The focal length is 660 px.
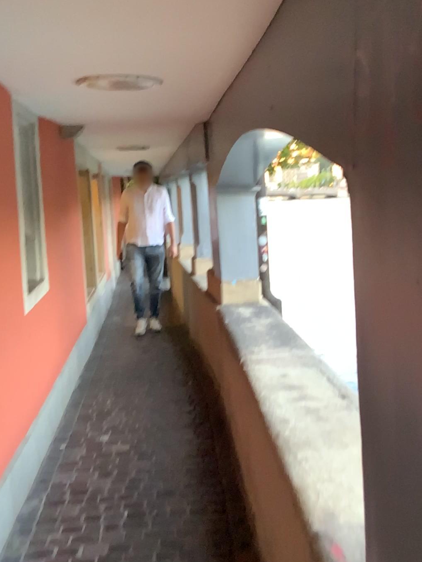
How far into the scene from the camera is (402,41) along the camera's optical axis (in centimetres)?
90

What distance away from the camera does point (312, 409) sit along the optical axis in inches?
93.8

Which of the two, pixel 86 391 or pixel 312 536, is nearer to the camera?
pixel 312 536

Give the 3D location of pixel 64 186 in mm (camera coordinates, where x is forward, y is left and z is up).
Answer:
(4724, 1044, 675)

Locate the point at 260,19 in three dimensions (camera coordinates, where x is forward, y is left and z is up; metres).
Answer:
(2.03, -0.15, 0.82)

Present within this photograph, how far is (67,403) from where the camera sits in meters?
4.53

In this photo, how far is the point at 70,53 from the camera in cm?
254

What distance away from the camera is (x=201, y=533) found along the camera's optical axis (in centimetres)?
282

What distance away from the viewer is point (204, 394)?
4.69m

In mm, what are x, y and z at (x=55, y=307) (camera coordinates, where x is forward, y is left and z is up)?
(4310, 1009, -172)

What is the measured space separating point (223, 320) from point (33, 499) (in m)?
1.62

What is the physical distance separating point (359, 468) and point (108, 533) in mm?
1576

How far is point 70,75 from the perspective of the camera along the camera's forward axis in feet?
9.82

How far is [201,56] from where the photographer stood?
2585mm

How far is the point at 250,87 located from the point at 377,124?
1.78 meters

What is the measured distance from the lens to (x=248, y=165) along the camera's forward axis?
414cm

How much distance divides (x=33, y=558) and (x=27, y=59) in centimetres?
200

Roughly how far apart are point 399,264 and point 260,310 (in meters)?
3.20

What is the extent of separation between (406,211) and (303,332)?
256 centimetres
